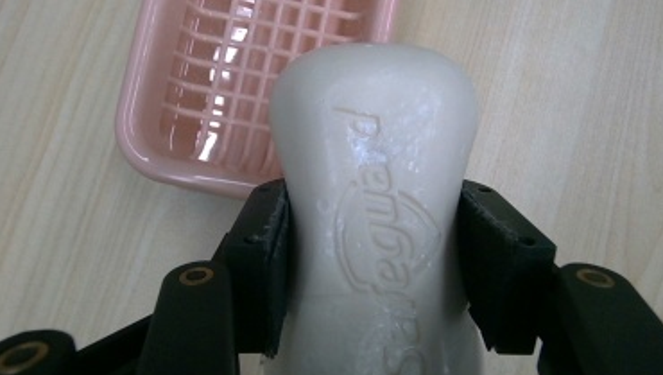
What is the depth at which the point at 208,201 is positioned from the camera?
0.16 m

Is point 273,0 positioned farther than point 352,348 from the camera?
Yes

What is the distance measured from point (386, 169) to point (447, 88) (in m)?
0.02

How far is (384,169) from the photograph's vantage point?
0.07 meters

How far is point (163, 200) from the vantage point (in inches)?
6.31

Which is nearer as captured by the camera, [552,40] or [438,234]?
[438,234]

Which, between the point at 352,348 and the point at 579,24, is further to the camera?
the point at 579,24

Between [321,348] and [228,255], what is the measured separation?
0.078 feet

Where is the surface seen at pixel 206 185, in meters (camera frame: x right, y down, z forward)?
(-0.041, -0.001, 0.128)

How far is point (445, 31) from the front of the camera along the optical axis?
0.16 metres

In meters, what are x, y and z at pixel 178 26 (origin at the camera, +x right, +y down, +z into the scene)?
(-0.056, -0.059, 0.142)

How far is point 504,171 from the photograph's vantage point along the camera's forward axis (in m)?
0.16

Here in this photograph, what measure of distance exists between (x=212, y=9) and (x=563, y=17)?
0.479ft

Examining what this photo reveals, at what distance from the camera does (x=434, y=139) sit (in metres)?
0.07

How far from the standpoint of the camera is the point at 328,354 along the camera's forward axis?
0.230 ft

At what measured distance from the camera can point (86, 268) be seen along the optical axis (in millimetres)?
159

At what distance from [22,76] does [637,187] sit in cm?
26.2

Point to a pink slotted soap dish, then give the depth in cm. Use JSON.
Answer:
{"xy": [253, 69], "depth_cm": 14.9}
